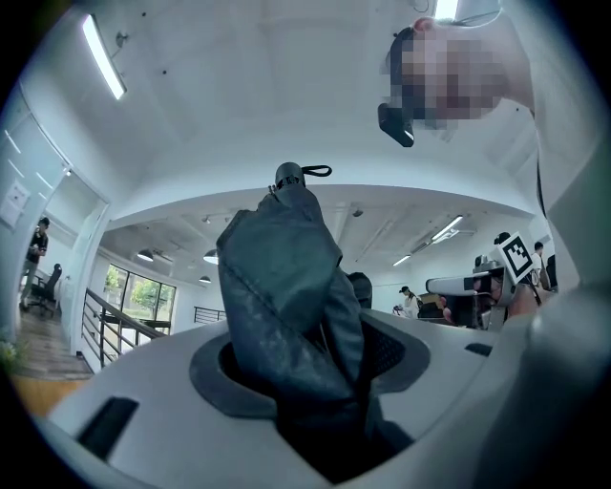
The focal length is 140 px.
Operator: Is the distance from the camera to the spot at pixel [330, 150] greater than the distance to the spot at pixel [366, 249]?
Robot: no
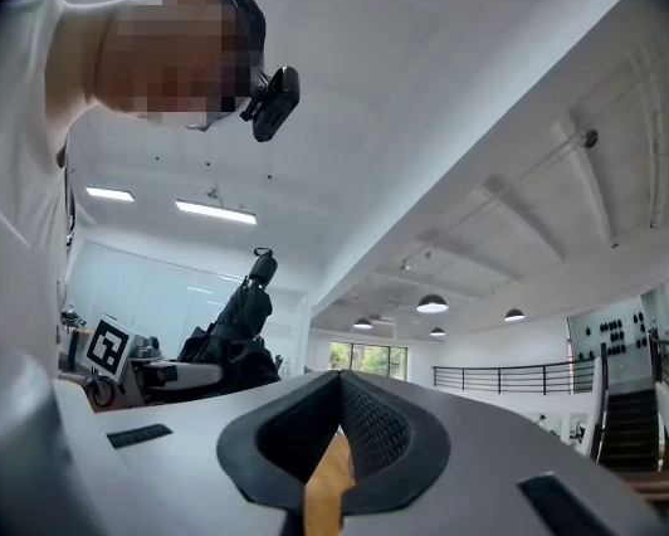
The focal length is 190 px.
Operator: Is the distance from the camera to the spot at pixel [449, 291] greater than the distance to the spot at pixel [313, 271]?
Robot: yes
